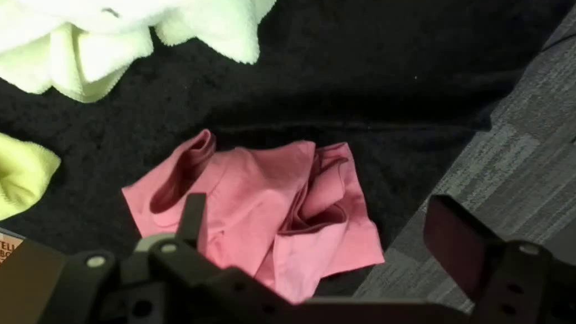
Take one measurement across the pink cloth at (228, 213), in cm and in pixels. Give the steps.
Actual span ≈ 18.9 cm
Edges: (128, 204), (375, 228)
Span in the image = √((375 − 128)² + (228 − 204)²) = 248 px
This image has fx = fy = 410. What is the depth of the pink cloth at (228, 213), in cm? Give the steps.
Distance = focal length × actual span ÷ span in the image = 410 × 18.9 ÷ 248 = 31.2 cm
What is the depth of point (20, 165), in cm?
32.8
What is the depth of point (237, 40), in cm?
22.1
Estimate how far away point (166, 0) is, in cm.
20.3
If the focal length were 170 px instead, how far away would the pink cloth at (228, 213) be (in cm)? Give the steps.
Distance = focal length × actual span ÷ span in the image = 170 × 18.9 ÷ 248 = 13.0 cm
